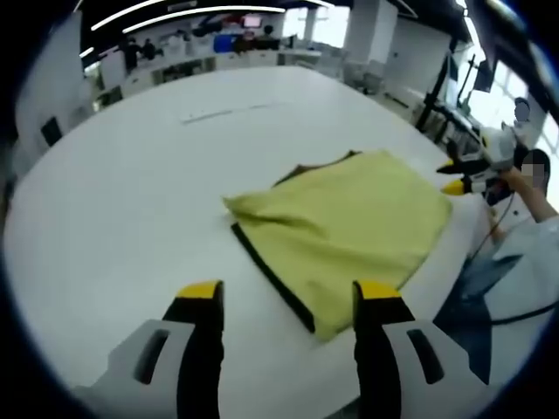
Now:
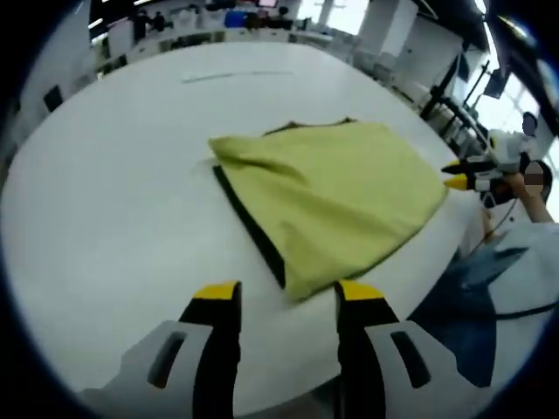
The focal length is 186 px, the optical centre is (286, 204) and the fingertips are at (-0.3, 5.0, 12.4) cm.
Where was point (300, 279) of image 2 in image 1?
[326, 325]
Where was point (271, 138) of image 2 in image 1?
[282, 188]
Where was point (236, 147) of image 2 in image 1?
[252, 205]
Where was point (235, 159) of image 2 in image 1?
[252, 216]
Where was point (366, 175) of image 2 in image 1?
[375, 213]
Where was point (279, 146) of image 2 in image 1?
[291, 197]
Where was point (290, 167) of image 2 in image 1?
[305, 219]
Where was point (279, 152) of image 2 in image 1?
[292, 204]
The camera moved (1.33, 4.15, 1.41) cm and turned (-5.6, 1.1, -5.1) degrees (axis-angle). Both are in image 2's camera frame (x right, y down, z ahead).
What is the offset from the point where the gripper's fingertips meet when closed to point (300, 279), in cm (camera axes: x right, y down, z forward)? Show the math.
Same point in image 1: (326, 325)
Lens distortion: too large to triangulate
Depth ≈ 14.0 cm
Right of the camera ≈ 1.1 cm
Down from the camera ≈ 6.0 cm
Offset = (right, down, depth) − fingertips = (1.1, 6.0, 14.0) − (-0.3, 5.0, 12.4) = (1.4, 1.0, 1.6) cm
Between the fingers? no
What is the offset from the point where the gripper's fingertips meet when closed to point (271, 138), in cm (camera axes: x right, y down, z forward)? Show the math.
Same point in image 1: (282, 188)
Lens distortion: too large to triangulate
Depth ≈ 23.2 cm
Right of the camera ≈ -2.0 cm
Down from the camera ≈ -8.7 cm
Offset = (right, down, depth) − fingertips = (-2.0, -8.7, 23.2) − (-0.3, 5.0, 12.4) = (-1.7, -13.7, 10.8) cm
Between the fingers? no
